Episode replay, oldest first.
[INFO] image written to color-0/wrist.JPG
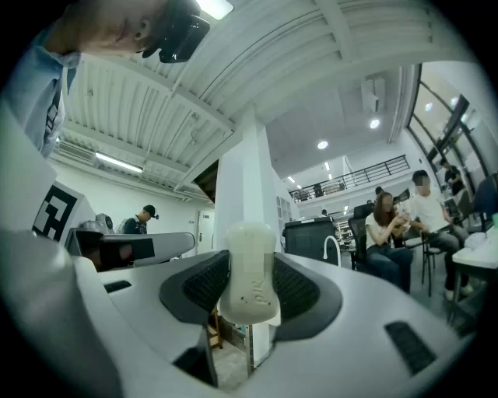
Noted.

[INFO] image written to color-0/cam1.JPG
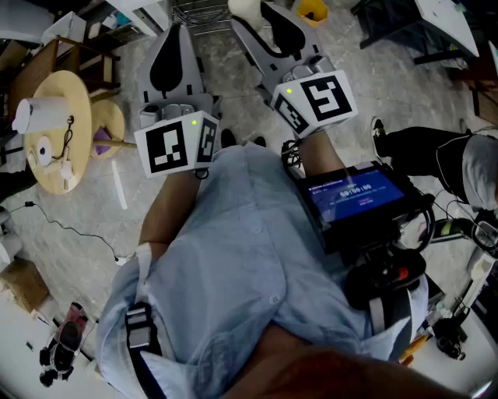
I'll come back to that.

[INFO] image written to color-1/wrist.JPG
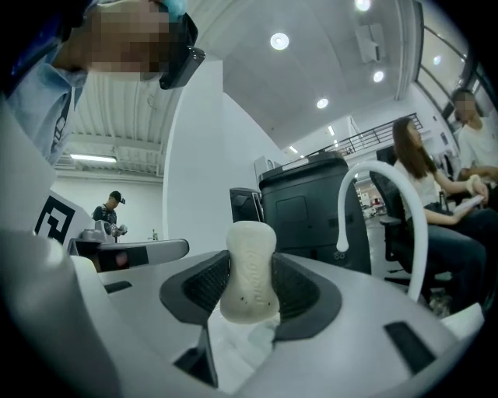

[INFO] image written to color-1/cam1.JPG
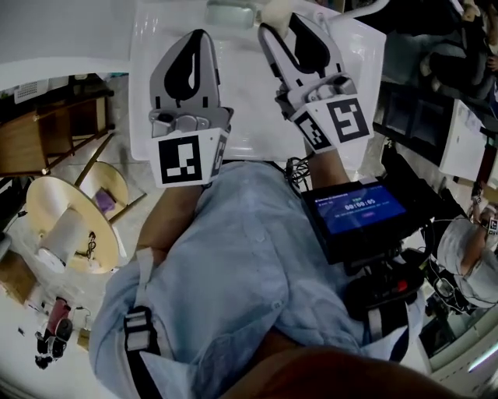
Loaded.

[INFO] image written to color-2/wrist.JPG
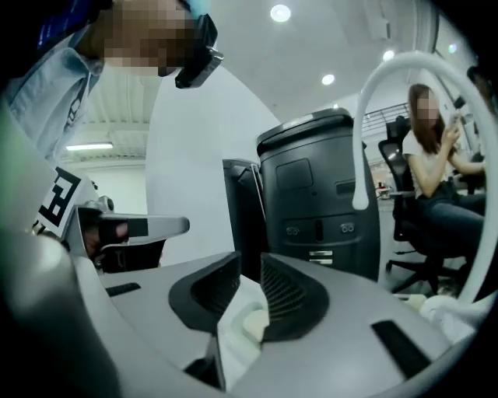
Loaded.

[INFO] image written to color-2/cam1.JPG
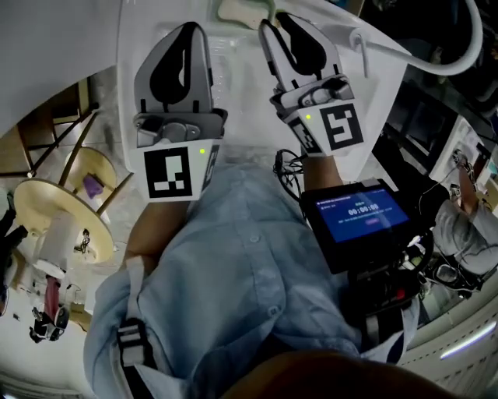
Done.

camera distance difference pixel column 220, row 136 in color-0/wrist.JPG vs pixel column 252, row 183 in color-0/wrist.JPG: 0.73 m
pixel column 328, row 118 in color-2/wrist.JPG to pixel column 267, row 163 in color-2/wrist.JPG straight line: 0.38 m
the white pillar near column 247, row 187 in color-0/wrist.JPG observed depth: 1.06 m
